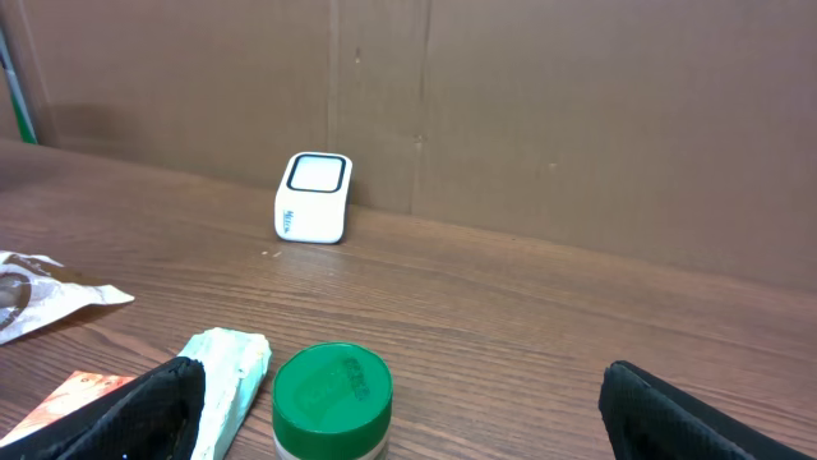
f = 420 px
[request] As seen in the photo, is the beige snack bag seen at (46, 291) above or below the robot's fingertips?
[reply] above
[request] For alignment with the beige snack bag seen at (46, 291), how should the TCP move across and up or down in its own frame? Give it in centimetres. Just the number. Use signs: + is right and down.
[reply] -31.7, 12.9
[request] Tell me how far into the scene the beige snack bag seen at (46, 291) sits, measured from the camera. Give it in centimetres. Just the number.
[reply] 36.0
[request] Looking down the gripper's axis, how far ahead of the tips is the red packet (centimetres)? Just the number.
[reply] 14.0
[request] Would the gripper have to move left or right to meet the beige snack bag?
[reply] left
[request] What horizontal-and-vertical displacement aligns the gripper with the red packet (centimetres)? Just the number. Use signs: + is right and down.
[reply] -22.2, 14.6
